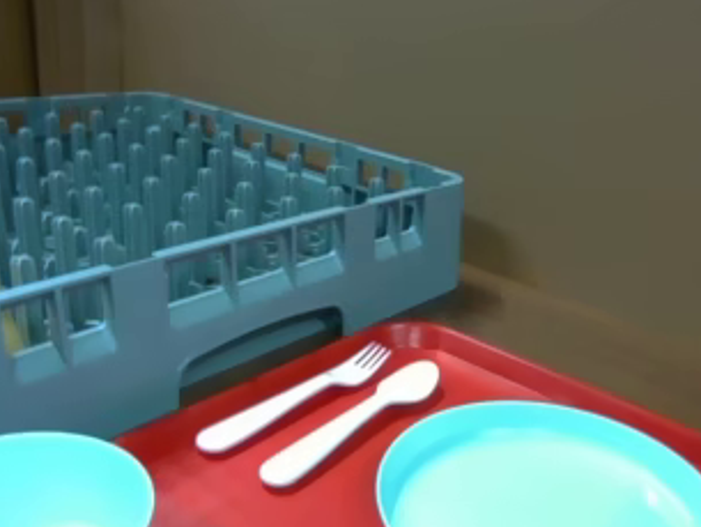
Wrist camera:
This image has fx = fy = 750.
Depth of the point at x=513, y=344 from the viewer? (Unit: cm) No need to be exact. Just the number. 58
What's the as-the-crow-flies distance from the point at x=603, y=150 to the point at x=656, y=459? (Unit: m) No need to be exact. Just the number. 0.30
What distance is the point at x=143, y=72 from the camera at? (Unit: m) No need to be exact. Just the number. 1.04
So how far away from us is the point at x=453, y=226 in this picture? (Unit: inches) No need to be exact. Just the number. 26
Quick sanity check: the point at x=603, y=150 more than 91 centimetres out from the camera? No
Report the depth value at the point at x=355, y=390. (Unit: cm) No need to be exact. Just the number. 50
